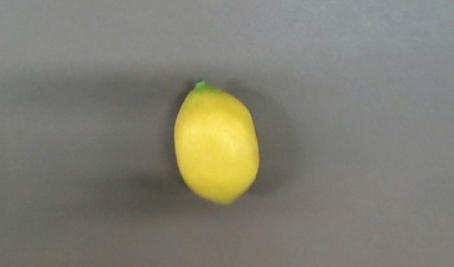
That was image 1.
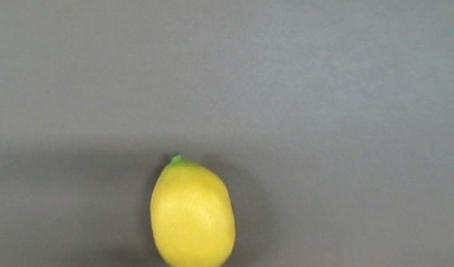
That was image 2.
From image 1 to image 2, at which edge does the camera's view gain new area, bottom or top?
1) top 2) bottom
1
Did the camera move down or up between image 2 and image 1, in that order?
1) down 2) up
1
